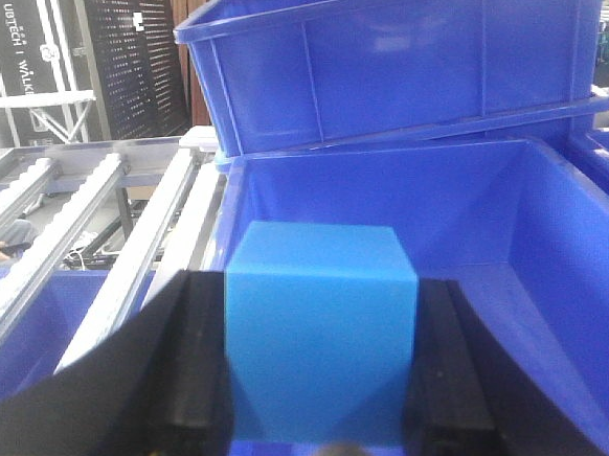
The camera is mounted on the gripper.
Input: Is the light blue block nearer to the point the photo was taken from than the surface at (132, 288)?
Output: yes
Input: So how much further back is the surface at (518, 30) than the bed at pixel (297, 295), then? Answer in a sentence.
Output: I don't see the bed anywhere in the frame.
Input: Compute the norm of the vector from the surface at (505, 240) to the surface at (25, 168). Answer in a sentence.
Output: It comes to 903mm.
